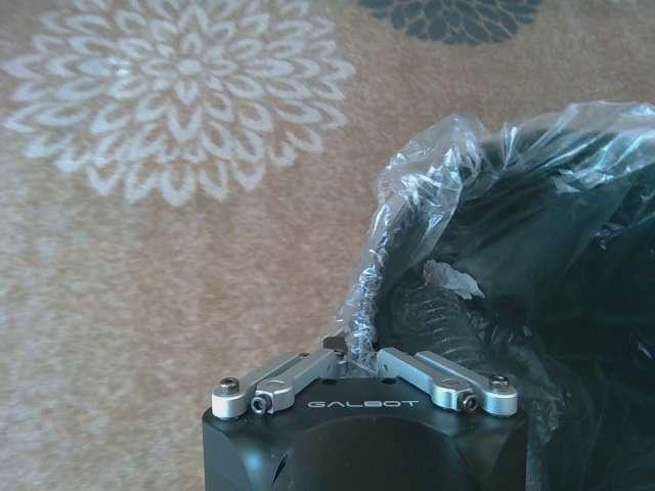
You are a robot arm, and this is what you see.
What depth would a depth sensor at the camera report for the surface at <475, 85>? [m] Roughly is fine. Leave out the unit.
0.59
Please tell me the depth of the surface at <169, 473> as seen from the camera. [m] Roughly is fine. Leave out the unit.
0.35
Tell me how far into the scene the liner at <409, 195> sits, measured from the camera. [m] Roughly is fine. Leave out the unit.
0.19
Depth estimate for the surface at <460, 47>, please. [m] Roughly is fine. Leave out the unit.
0.63
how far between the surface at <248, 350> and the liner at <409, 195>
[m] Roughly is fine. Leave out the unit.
0.27
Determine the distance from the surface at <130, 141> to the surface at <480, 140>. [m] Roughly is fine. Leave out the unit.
0.44
